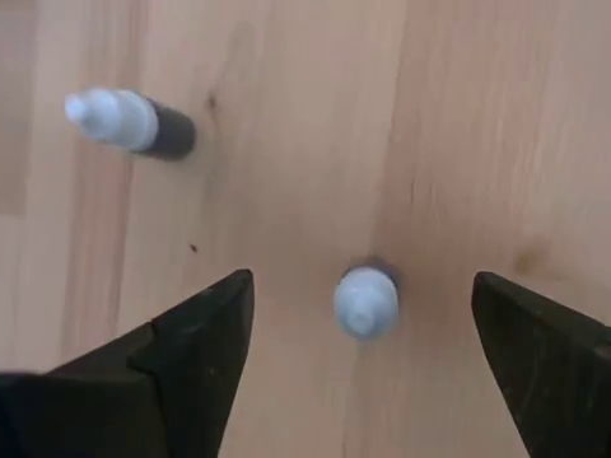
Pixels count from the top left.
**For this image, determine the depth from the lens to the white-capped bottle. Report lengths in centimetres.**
10.1 cm.

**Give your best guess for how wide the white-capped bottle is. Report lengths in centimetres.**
1.8 cm.

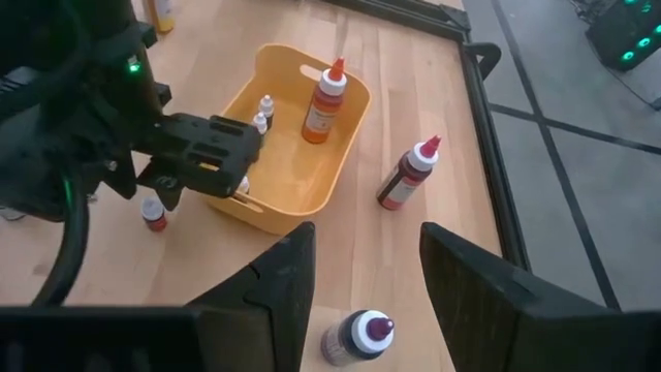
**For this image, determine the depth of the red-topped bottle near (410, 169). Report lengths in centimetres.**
35.0 cm.

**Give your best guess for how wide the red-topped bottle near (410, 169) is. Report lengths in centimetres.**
3.1 cm.

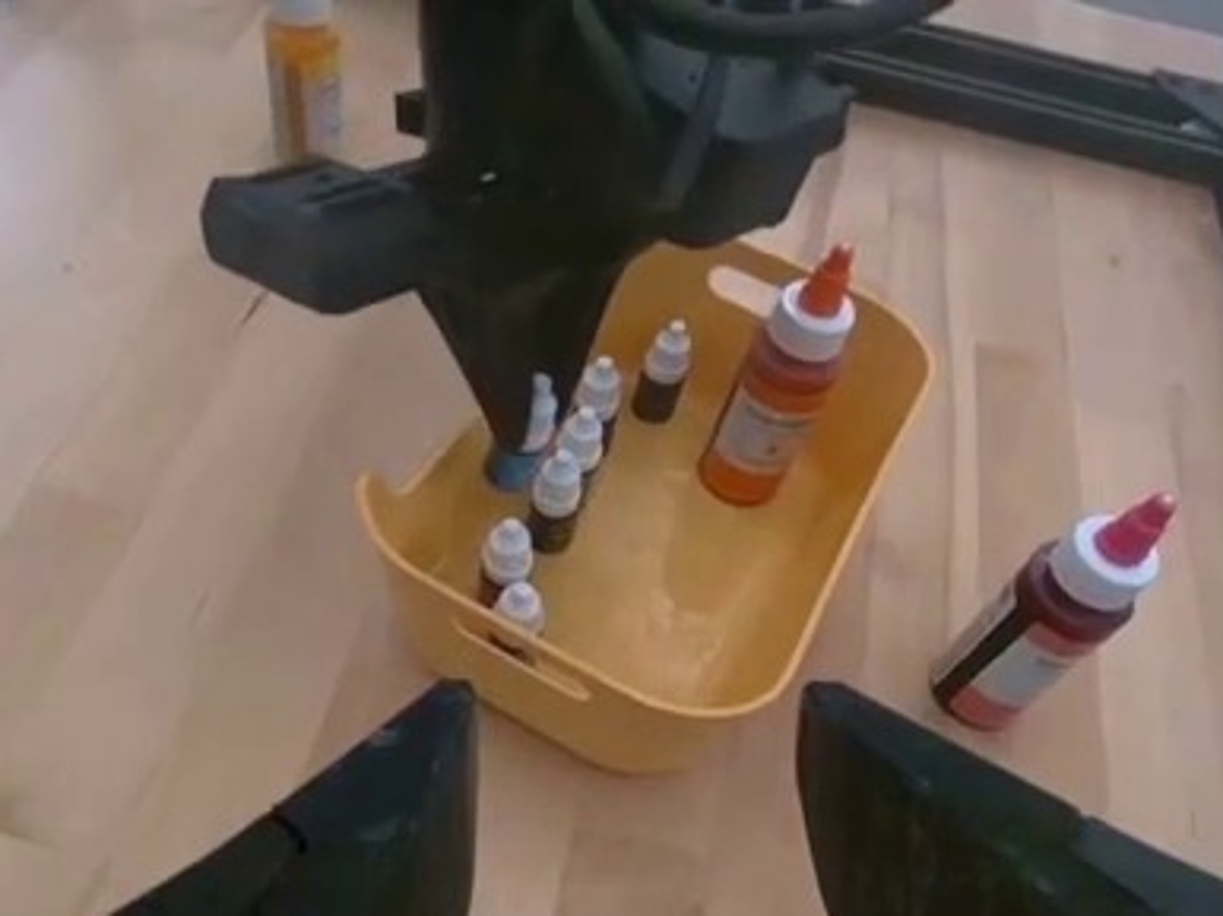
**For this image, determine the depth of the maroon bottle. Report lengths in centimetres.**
33.4 cm.

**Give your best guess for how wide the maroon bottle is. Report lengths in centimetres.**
3.5 cm.

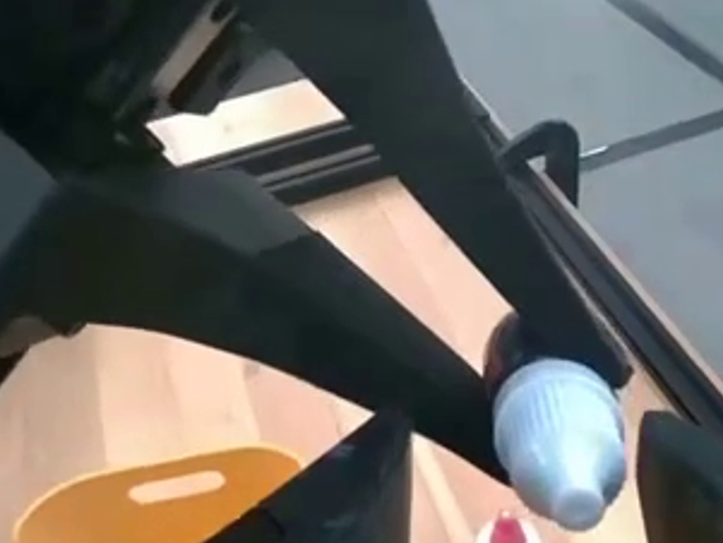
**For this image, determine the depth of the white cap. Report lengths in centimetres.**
10.2 cm.

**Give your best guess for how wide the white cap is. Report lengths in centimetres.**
1.8 cm.

